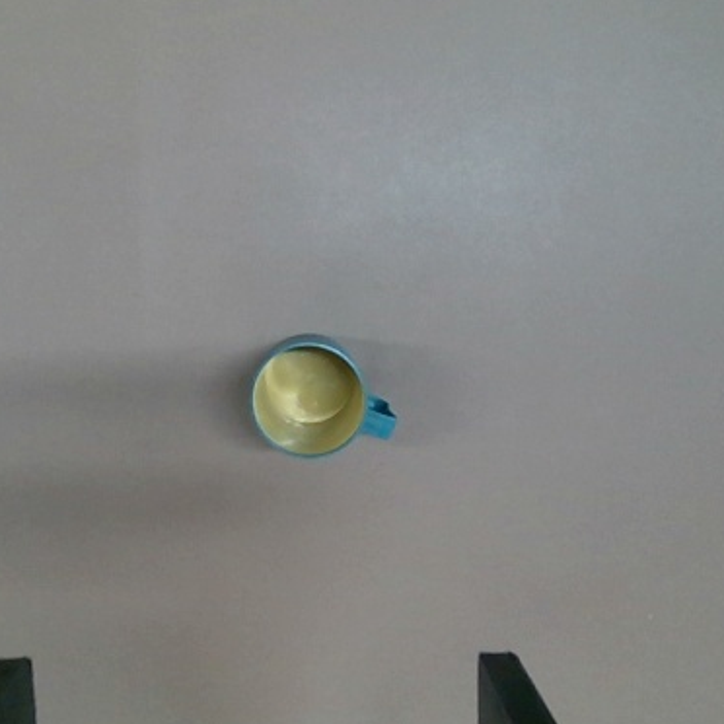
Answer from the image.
> Give me the depth of the cup near (312, 401). I need it in cm. Just the number.
61
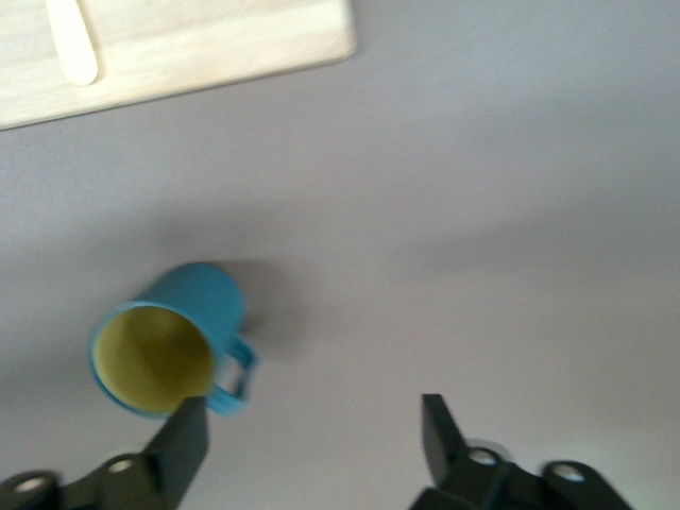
> Give me the depth of the cup. I need it in cm. Just the number.
31
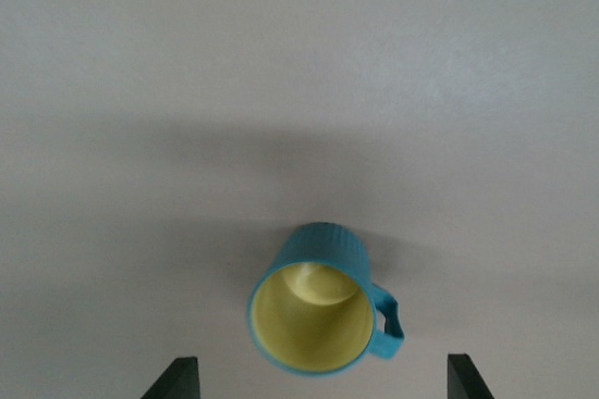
> Give me the depth of the cup. I need it in cm. Just the number.
36
